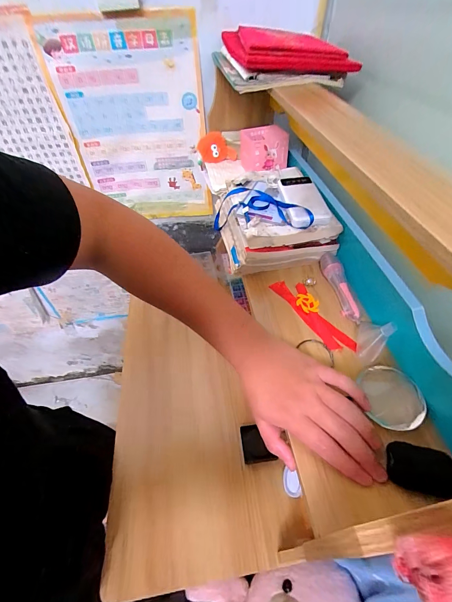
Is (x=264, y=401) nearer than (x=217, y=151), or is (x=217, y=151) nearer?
(x=264, y=401)

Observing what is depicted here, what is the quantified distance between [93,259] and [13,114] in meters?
0.614

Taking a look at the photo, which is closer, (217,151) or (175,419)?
(217,151)

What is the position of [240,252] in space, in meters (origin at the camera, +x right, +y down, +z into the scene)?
(0.027, -0.088, 0.520)

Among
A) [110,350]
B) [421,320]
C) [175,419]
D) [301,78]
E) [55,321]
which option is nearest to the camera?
[421,320]

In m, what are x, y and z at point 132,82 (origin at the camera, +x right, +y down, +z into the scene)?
(-0.221, -0.519, 0.680)

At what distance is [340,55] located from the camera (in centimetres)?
49.2

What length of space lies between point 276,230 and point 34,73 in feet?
2.149

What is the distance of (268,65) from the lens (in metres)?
0.492

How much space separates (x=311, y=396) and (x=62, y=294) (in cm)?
106.8

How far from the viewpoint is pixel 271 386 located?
13.72 inches

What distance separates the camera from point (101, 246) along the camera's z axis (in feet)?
1.172

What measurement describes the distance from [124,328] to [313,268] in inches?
40.54

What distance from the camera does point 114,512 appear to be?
2.904ft

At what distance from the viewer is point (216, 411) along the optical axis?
2.924ft

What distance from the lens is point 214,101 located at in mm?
762

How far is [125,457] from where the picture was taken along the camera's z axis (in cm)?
95.5

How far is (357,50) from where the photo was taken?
765 mm

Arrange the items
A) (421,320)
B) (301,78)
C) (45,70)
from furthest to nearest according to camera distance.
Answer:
(45,70)
(301,78)
(421,320)

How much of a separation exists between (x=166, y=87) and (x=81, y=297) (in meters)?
0.785

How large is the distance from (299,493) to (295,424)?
0.380 meters

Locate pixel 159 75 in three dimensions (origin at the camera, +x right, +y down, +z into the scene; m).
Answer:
(-0.156, -0.535, 0.679)
